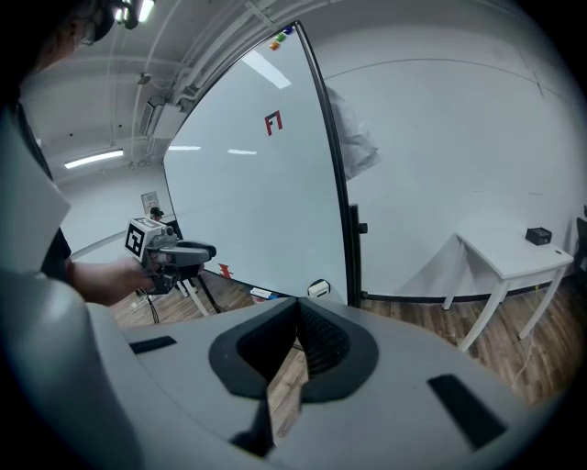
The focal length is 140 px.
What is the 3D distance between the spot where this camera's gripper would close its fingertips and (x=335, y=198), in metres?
0.261

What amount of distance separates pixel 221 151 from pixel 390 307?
175.9cm

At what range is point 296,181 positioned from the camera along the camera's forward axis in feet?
1.111

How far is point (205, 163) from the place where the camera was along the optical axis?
1.627 feet

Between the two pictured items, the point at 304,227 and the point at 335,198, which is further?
the point at 304,227

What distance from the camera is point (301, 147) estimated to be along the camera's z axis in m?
0.302

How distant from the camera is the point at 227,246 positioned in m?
0.600

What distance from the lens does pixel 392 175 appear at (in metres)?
0.806

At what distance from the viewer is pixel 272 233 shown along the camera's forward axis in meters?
0.437

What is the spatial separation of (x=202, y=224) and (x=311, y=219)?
0.626 metres

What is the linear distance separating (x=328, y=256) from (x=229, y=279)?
612 mm

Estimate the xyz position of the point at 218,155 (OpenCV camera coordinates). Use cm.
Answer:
(-28.7, -28.9, 44.3)

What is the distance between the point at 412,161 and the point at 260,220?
1030 mm

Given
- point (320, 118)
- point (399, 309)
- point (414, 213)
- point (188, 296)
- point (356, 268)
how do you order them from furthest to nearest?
1. point (188, 296)
2. point (399, 309)
3. point (414, 213)
4. point (356, 268)
5. point (320, 118)

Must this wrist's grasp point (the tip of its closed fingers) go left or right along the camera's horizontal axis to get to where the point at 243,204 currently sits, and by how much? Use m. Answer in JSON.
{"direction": "left", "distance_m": 0.171}

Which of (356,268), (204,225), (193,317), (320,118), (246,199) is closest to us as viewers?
(320,118)

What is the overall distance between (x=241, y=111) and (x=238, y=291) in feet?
6.981

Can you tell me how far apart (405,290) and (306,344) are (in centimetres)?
155.3

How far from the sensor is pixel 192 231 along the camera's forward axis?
779mm

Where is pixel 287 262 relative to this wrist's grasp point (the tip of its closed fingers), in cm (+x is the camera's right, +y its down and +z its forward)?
(-1.8, 4.8, 34.2)

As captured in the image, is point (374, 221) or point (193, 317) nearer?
point (374, 221)

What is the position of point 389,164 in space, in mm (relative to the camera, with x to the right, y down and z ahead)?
(643, -462, 783)

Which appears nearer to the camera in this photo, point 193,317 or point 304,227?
point 304,227

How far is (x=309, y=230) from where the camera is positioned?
0.370 m

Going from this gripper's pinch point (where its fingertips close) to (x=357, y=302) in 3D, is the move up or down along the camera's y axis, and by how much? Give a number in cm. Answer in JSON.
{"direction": "down", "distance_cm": 15.3}

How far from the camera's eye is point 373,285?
1234 mm

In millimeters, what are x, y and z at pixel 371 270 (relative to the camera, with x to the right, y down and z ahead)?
(713, 356, 1182)
